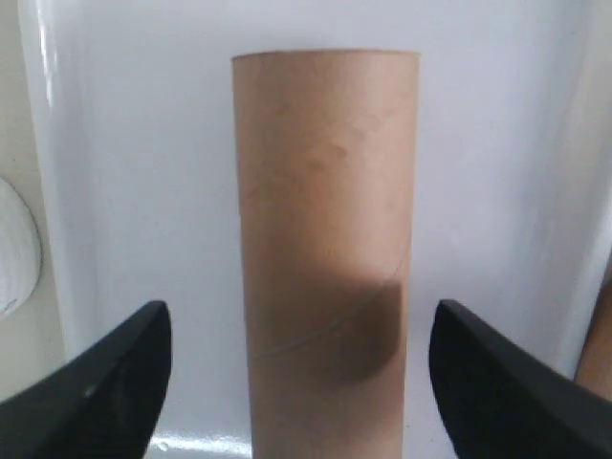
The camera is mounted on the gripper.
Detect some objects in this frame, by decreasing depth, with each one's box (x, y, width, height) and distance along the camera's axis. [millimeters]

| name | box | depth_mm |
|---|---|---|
| white plastic tray | [20, 0, 592, 459] | 167 |
| brown cardboard tube | [576, 282, 36, 119] | 150 |

